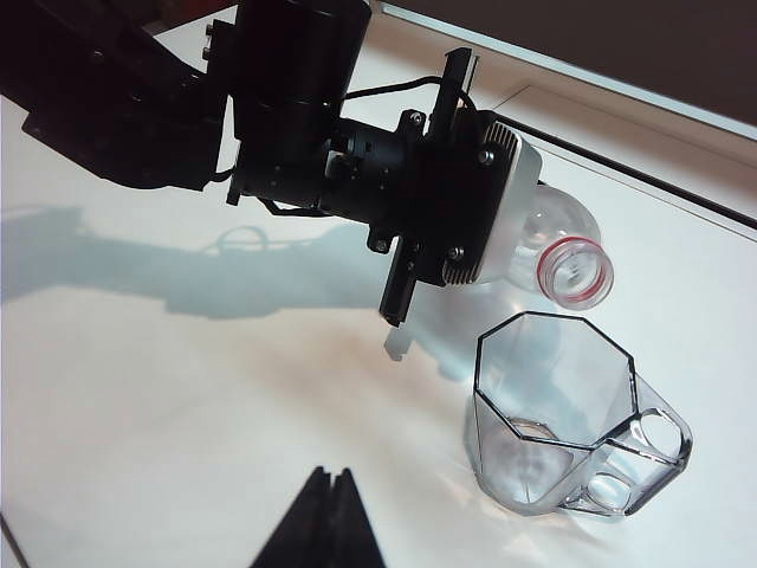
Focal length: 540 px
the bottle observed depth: 0.26m
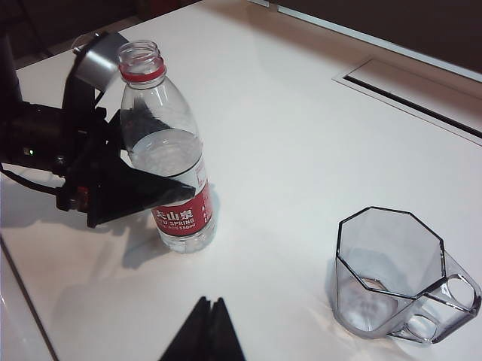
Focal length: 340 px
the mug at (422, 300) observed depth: 0.24m
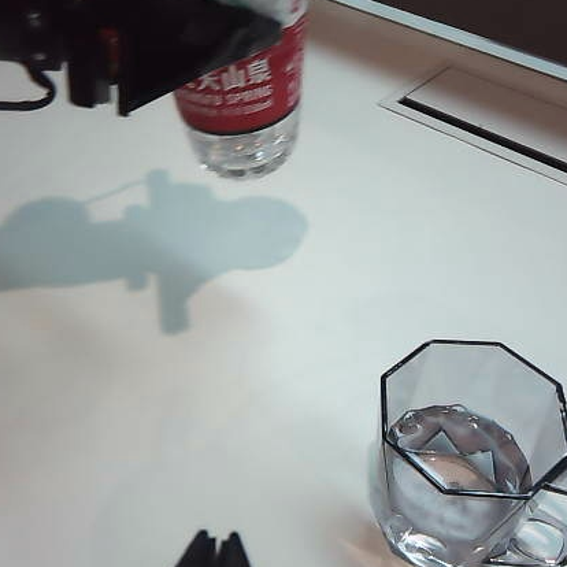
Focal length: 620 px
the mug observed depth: 0.33m
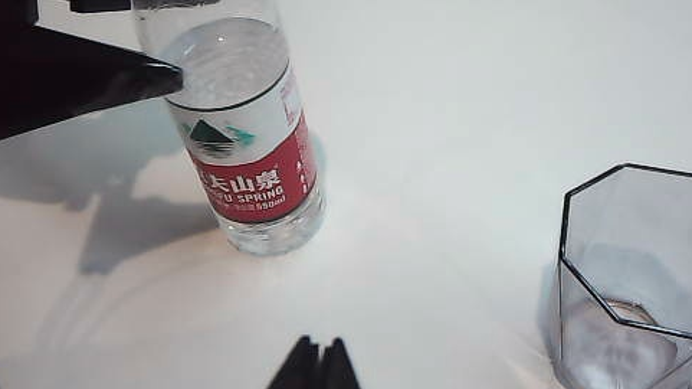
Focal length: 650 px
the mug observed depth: 0.32m
